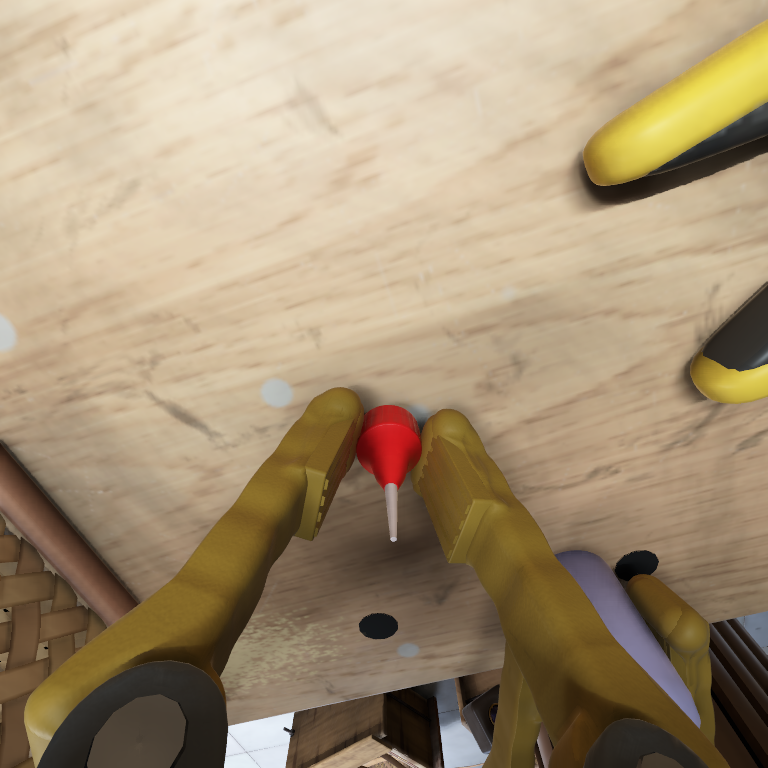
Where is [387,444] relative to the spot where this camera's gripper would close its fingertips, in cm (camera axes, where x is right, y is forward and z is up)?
(0.0, -1.6, 0.0)

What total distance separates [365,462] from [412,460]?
0.01 meters

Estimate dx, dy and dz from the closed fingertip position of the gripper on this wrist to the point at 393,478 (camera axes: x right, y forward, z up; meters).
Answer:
(0.001, -0.024, -0.008)

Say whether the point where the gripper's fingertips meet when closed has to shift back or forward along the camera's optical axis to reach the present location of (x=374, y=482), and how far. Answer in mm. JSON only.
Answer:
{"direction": "forward", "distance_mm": 24}

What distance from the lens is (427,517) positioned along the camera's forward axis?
0.547ft

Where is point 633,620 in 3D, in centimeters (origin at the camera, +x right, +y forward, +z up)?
(8.9, 14.6, -8.5)

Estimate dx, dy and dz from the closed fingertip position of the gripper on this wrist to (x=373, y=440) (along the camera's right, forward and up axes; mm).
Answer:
(-4, -13, 1)

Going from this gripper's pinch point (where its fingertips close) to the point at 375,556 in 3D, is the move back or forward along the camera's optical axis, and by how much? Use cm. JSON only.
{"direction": "forward", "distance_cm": 4.1}

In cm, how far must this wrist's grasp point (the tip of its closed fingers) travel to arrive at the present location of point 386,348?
3.0

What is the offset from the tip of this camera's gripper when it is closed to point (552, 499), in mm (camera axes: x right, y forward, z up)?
(66, 29, -29)

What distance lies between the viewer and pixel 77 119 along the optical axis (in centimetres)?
10.8

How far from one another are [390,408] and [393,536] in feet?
0.15

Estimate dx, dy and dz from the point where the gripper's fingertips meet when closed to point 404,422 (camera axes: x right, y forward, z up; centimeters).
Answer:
(0.5, -1.0, 0.6)

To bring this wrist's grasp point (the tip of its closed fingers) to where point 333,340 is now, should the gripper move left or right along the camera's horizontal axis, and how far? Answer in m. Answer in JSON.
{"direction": "left", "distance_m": 0.018}

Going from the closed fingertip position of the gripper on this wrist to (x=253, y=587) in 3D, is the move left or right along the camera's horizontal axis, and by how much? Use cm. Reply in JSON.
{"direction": "left", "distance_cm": 2.5}

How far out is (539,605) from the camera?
7.8cm

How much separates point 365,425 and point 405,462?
0.02 meters

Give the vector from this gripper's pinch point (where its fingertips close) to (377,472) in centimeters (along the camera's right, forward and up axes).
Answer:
(-0.3, -2.1, -0.7)

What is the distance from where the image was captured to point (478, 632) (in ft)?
0.65

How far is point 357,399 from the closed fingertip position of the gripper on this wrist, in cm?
2.1
